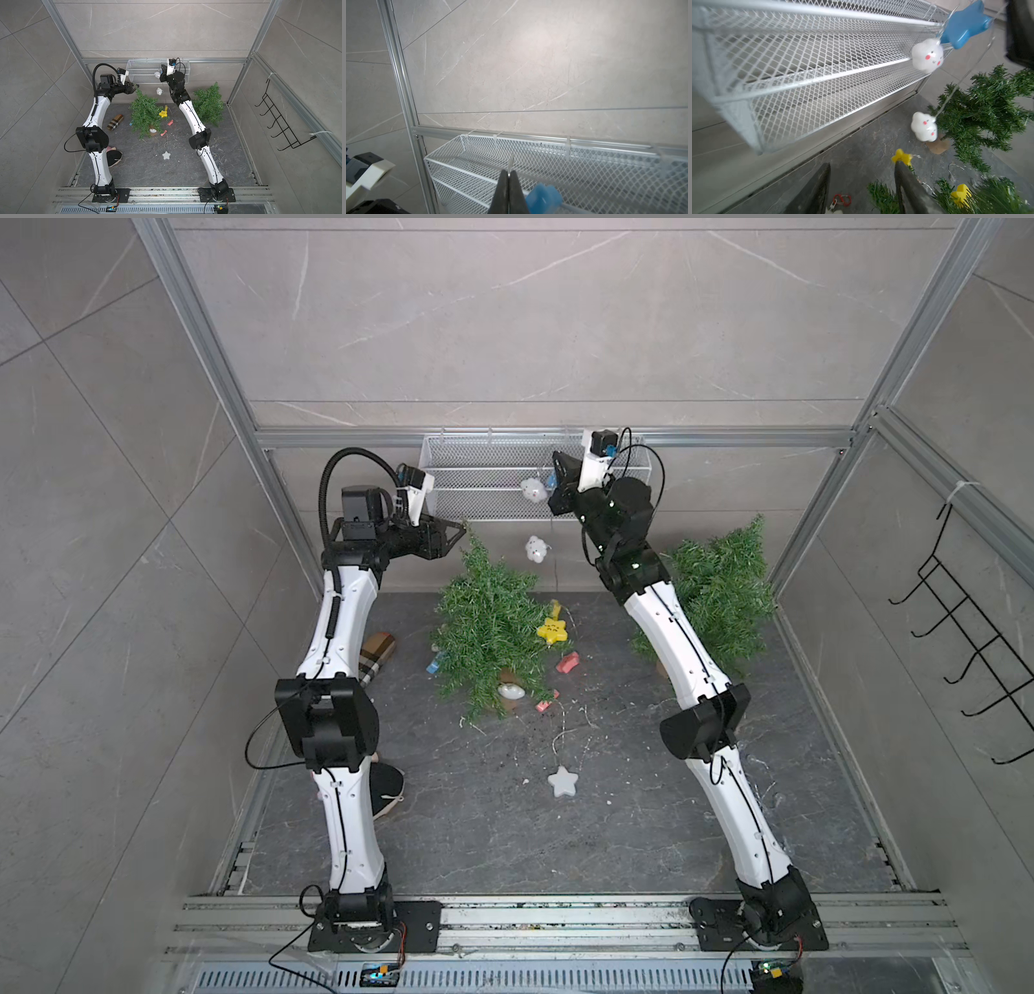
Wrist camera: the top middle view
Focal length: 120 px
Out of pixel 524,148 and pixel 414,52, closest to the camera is pixel 524,148.
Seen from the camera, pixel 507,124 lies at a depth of 11.3in.
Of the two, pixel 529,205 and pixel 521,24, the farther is pixel 521,24.
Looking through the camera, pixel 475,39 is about 11.4in away.
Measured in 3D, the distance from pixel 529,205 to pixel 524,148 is 4.4in.
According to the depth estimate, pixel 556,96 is 8.6in from the camera.
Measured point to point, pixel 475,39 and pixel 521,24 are 4.8in apart.
